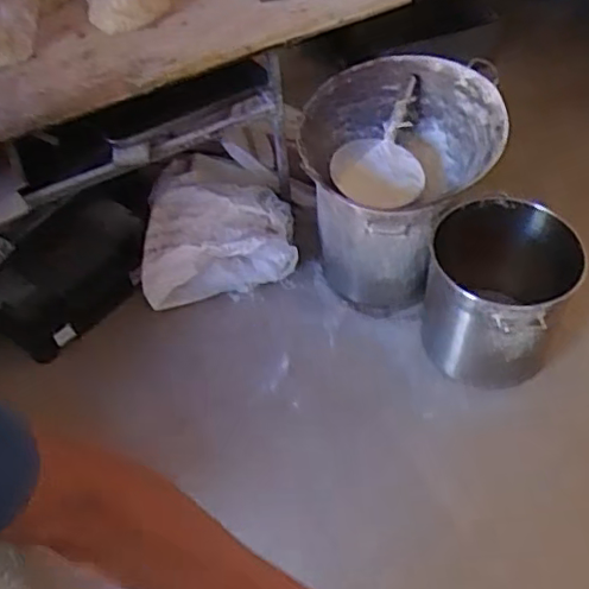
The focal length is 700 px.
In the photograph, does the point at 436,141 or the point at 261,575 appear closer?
the point at 261,575

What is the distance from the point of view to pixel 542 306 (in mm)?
1504

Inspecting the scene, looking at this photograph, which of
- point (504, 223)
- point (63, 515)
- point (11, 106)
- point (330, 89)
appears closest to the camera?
point (63, 515)

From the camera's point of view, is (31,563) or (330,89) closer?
(31,563)

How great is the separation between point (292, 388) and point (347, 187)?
21.86 inches

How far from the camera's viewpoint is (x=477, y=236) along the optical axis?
1.730m

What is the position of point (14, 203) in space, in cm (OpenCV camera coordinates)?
(-65.5, -21.3, 161.4)

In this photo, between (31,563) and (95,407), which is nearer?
(31,563)

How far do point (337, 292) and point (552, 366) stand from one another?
58.0 cm

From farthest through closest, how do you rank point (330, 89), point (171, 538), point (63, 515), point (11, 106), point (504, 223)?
point (330, 89)
point (504, 223)
point (11, 106)
point (171, 538)
point (63, 515)

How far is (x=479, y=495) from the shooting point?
1.759 m

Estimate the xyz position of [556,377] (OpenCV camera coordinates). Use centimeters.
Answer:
(66.3, 20.8, 178.8)

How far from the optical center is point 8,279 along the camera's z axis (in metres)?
1.786

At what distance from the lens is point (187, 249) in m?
1.833

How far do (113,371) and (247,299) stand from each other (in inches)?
16.00

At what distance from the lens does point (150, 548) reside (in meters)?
0.534

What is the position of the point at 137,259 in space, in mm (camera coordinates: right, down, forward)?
(-429, -96, 1892)

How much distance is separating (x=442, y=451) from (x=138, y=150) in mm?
1079

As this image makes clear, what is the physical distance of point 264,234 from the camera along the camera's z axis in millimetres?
1865

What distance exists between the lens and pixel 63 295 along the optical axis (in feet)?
5.962

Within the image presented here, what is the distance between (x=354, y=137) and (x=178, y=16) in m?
0.550

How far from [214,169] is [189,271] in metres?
0.300

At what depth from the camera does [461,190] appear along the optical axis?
1.606 metres
